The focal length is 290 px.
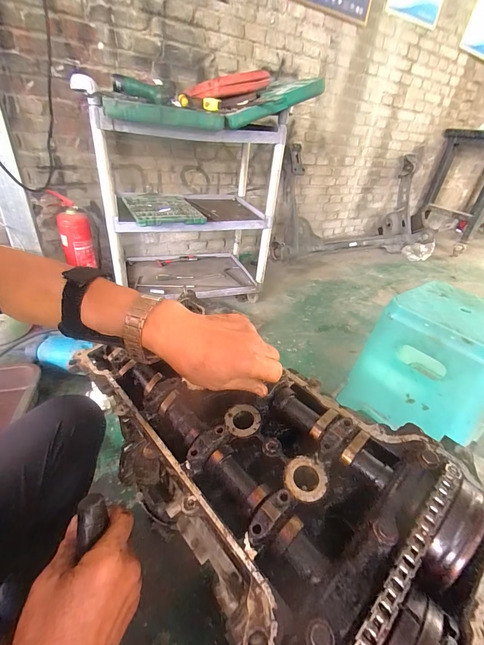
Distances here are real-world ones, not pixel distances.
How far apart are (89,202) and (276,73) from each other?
1160mm

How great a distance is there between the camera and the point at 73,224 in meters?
1.42

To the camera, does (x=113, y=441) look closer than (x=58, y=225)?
Yes

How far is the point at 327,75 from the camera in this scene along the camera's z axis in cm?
166.3

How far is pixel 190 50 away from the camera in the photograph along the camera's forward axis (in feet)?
4.27

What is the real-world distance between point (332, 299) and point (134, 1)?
4.970 feet

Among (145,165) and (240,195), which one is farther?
(240,195)

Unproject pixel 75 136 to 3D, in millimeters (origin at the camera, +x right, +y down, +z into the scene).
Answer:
(-692, -771, 1218)

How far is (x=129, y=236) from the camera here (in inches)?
60.63

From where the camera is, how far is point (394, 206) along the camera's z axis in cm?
232.9

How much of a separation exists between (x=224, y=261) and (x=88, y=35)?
3.379ft

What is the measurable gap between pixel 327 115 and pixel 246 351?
6.747 ft

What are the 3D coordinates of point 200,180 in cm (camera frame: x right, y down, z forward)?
(-23.1, -79.7, 165.2)

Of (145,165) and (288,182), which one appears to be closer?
(145,165)

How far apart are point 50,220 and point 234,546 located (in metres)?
1.54

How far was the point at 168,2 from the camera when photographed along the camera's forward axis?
1.15m

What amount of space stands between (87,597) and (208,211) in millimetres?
1297

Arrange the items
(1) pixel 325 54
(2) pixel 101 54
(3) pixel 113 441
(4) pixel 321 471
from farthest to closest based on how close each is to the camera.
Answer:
(1) pixel 325 54 → (2) pixel 101 54 → (3) pixel 113 441 → (4) pixel 321 471

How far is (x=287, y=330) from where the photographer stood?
1427mm

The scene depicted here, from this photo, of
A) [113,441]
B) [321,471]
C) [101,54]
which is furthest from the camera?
[101,54]

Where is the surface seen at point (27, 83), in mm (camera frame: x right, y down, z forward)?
(-777, -865, 1062)

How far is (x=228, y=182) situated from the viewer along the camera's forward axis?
1679mm

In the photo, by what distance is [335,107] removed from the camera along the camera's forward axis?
1782 millimetres
